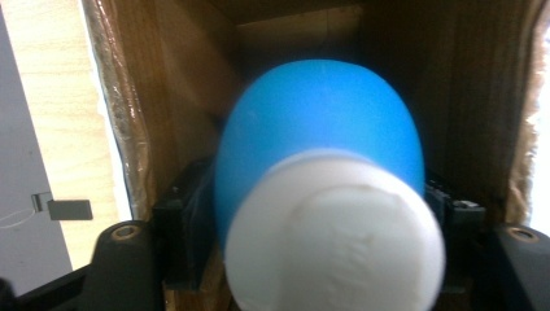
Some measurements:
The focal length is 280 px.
(1) How far are point (475, 125) and point (489, 160) from each other? I need it in inches.
Solution: 0.4
(2) From this vantage point, how far off is point (339, 39)? I need it in inches.
Solution: 8.3
(3) In this picture, how far from the camera is point (484, 149)? I need it in inches.
Solution: 2.6
(4) Let me know the depth of point (109, 161). I need it in inches.
Solution: 10.6
(5) Which one is more in the foreground, point (428, 74) or point (489, 160)?
Solution: point (489, 160)
(6) How far from the camera would you say point (97, 51) is? I need it in inches.
Solution: 2.5
(7) How far is point (475, 125) from me, looking through this camera? I need it in inches.
Solution: 2.7
